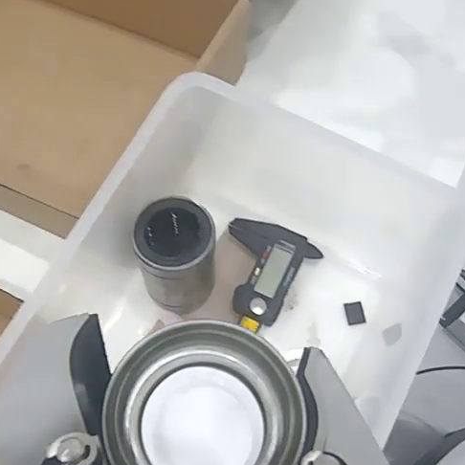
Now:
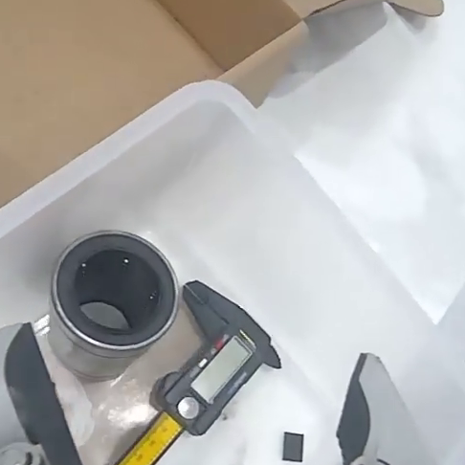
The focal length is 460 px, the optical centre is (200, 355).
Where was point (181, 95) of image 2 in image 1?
[167, 94]
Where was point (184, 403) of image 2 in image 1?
[253, 303]
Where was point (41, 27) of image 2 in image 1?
[72, 94]
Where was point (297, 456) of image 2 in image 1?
[360, 319]
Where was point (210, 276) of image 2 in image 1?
[247, 211]
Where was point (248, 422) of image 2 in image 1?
[311, 305]
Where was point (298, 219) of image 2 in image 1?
[279, 138]
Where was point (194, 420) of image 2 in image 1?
[264, 314]
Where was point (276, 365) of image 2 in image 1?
[318, 256]
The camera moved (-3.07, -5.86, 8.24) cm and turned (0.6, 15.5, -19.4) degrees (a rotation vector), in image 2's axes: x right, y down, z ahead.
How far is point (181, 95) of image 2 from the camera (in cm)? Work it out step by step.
Same point in image 1: (167, 94)
Lens distortion: too large to triangulate
Depth ≈ 18.4 cm
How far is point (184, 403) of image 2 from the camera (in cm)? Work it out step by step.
Same point in image 1: (253, 303)
Lens distortion: small
With the camera's turn undone = (253, 303) rotated by (-0.6, -15.5, 19.4) degrees = (144, 307)
Shift in y = 307 − 403 = -96 px
Pixels from centre = 307 − 355 = -48 px
Depth = (focal length × move down − pixels from centre × move ahead) ÷ shift = (460 × (-5.86) − (-48) × 8.24) ÷ (-96) = (-2695.6 − (-395.52)) ÷ (-96) = -2300.08 ÷ (-96) = 24.0 cm
